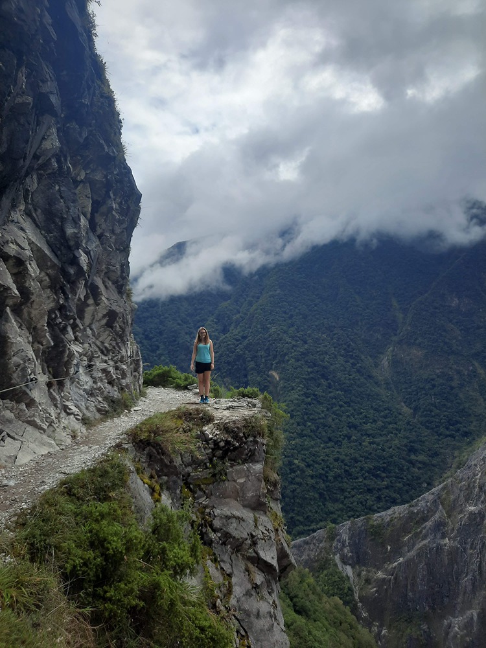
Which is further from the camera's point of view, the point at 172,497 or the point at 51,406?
the point at 51,406

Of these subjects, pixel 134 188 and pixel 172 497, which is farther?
pixel 134 188

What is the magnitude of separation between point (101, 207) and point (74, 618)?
57.1ft

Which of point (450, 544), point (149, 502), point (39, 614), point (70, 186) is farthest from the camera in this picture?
point (450, 544)

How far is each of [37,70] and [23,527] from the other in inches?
509

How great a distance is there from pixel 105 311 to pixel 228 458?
11214 millimetres

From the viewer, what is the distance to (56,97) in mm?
11992

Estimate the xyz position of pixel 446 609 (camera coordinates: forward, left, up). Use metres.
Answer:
(52.94, -31.79, -44.66)

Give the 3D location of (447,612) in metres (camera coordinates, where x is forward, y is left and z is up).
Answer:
(52.59, -31.78, -44.77)

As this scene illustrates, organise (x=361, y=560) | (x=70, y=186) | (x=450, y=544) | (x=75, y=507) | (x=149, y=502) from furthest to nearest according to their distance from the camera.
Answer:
(x=361, y=560) > (x=450, y=544) > (x=70, y=186) > (x=149, y=502) > (x=75, y=507)

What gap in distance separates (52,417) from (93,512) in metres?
5.86

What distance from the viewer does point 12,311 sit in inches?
381

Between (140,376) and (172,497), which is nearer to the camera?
(172,497)

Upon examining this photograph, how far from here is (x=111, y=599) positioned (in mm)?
4098

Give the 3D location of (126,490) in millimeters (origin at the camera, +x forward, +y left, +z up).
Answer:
(5996, 2061, -2946)

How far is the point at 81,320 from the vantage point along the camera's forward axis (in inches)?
599

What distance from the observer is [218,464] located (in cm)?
859

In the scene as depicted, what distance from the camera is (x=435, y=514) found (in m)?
60.8

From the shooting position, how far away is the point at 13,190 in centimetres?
1016

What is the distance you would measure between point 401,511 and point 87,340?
74.0 metres

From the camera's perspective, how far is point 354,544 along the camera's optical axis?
66.8 metres

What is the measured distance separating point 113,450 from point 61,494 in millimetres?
1718

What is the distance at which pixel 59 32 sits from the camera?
13.1 meters
